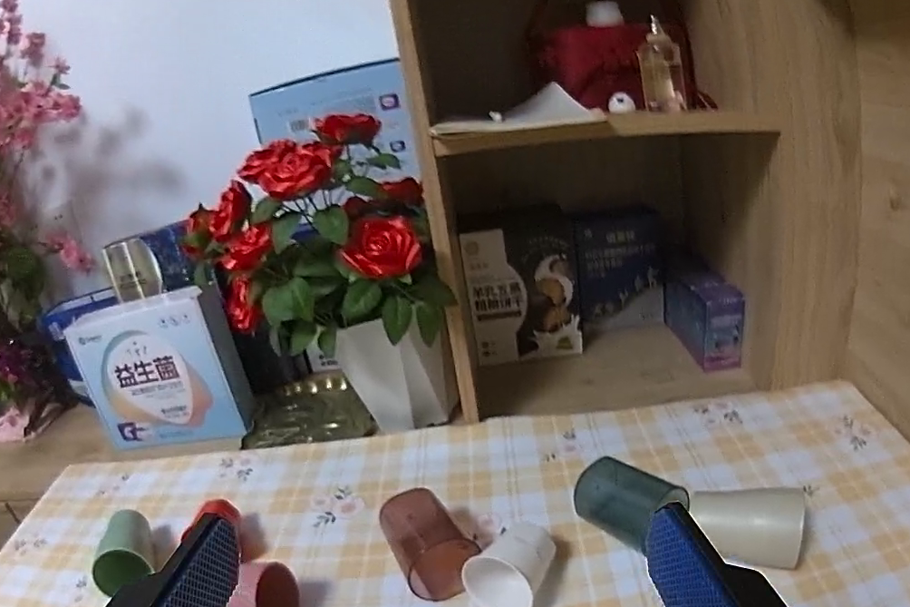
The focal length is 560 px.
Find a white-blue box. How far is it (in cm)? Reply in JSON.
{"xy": [162, 369], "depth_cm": 79.0}
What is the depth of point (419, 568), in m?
0.445
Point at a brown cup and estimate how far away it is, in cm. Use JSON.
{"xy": [429, 545], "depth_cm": 44.2}
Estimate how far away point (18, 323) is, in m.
1.005
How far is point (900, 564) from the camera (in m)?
0.362
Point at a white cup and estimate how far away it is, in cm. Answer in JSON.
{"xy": [499, 578], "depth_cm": 44.9}
